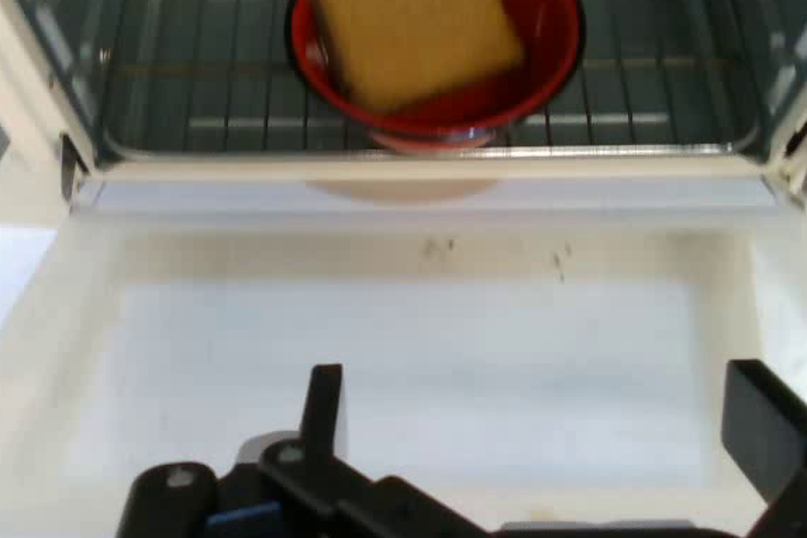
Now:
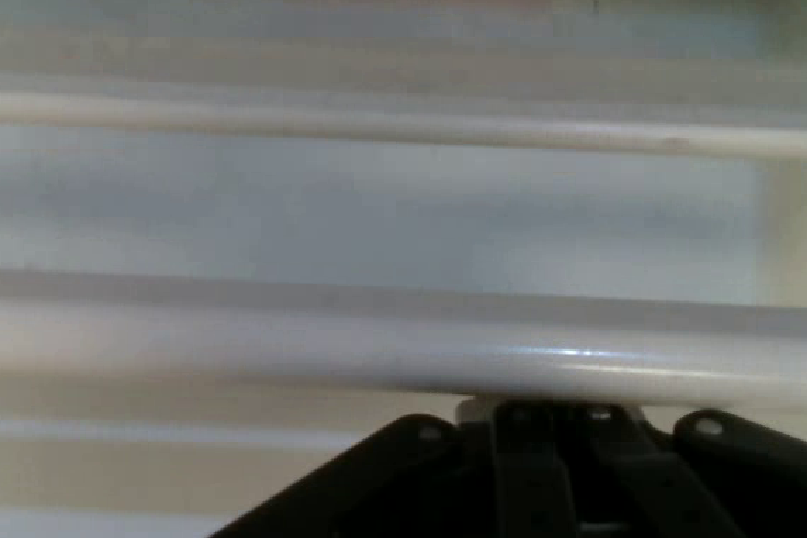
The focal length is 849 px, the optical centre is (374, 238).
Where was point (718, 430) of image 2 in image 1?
out of view
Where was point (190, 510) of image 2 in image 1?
out of view
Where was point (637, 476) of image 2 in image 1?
on the gripper
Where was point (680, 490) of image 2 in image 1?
on the gripper
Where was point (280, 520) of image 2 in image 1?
on the gripper
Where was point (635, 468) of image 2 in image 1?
on the gripper
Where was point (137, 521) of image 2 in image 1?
out of view
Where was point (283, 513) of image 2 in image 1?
on the gripper
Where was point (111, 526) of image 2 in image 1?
out of view
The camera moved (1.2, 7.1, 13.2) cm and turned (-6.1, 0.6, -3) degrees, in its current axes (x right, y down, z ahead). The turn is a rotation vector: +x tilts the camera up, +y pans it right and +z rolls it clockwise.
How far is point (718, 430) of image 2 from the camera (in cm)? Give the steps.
Match in image 1: out of view, so can't triangulate
Estimated depth ≈ 13.2 cm
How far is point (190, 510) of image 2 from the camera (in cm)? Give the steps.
Match in image 1: out of view, so can't triangulate
Estimated depth ≈ 32.1 cm
